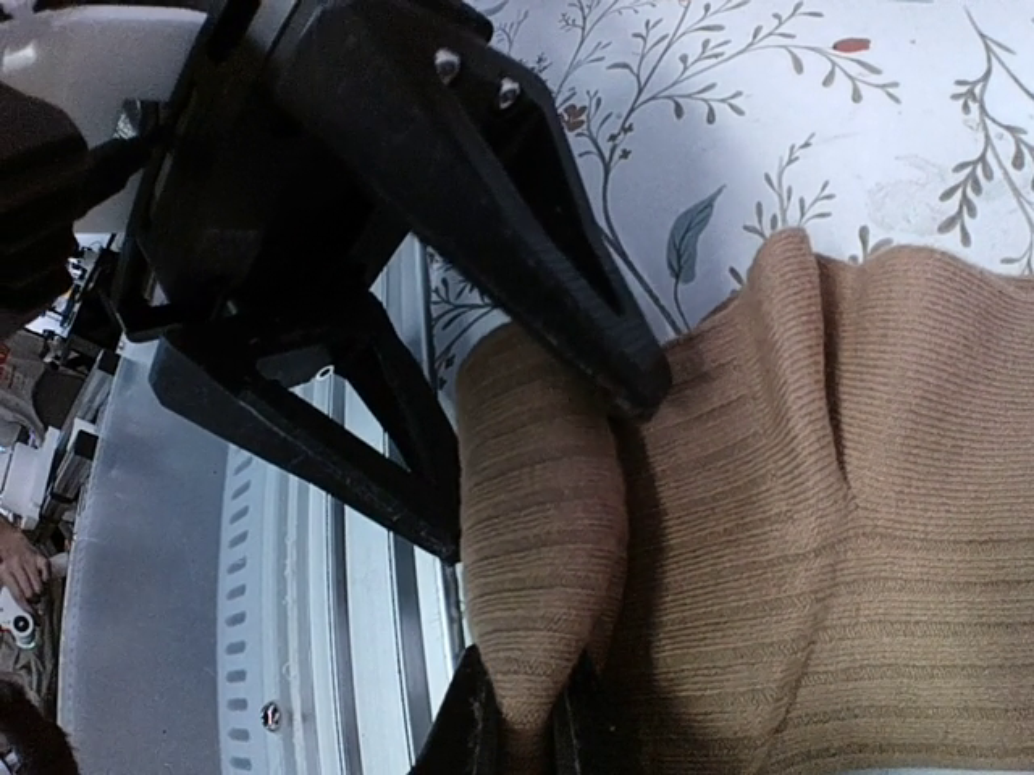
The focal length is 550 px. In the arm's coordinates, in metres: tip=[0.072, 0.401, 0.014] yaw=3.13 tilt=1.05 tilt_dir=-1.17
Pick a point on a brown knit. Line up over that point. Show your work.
Brown knit: pixel (828, 617)
Where the gripper would land: (527, 665)
Offset right in the picture ~ 0.053 m
Offset up in the picture ~ 0.004 m
Picture right, in the arm's axes = (cos(yaw), sin(yaw)) = (cos(3.13), sin(3.13)) = (-1.000, 0.012)
Picture up, in the arm's axes = (-sin(yaw), cos(yaw)) = (-0.012, -1.000)
Move = offset right * picture right + offset up * picture up = 0.053 * (-1.000, 0.012) + 0.004 * (-0.012, -1.000) = (-0.053, -0.003) m
Target = tip + move = (0.072, 0.401) + (-0.053, -0.003) = (0.019, 0.398) m
Distance to move = sqrt((-0.053)**2 + (-0.003)**2) = 0.053 m
Lined up before the move (within 0.02 m)? 0.053 >= 0.02, so no
